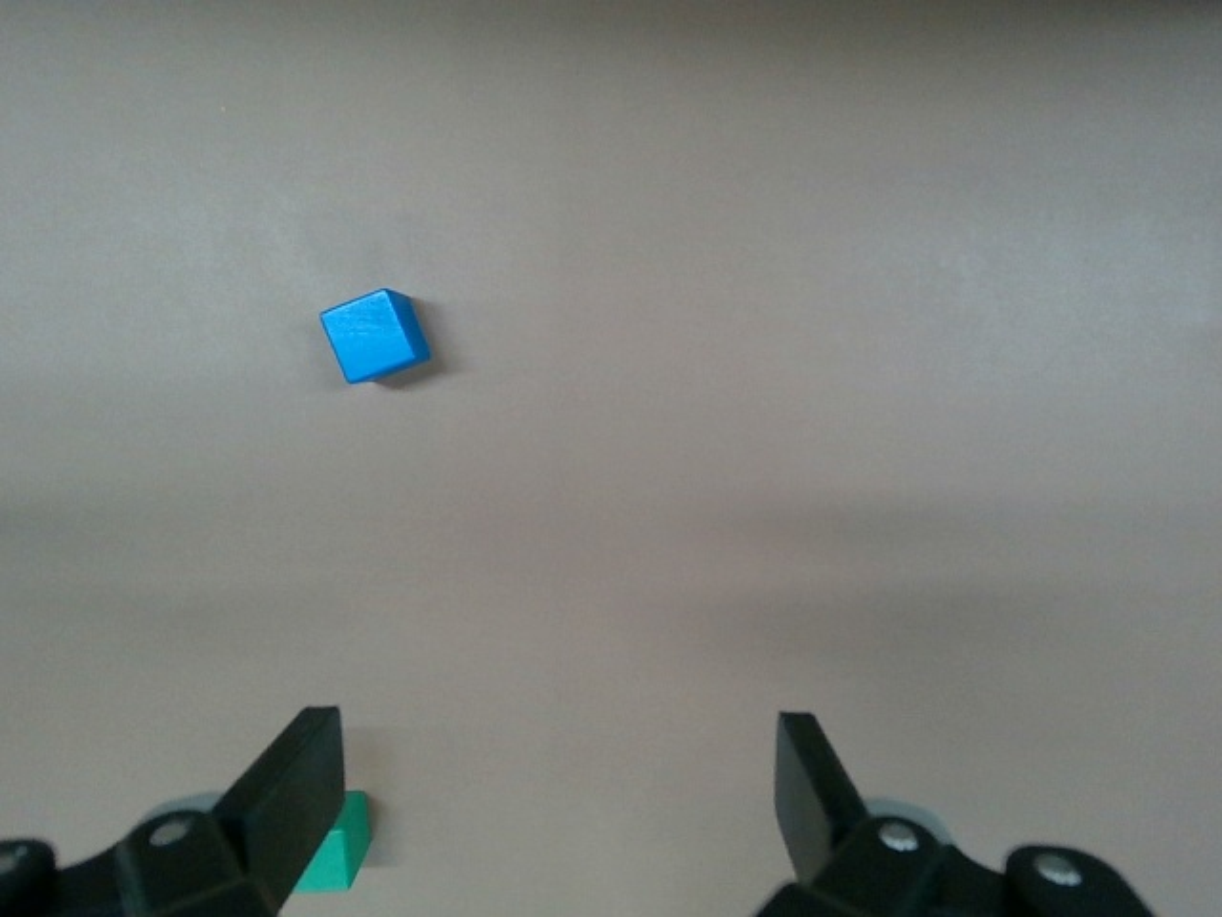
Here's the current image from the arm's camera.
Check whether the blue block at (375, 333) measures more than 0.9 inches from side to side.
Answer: Yes.
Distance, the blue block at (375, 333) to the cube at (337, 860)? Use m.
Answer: About 0.382 metres.
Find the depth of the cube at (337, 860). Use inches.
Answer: About 21.1 inches.
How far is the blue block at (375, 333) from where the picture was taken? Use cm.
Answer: About 47.6 centimetres.
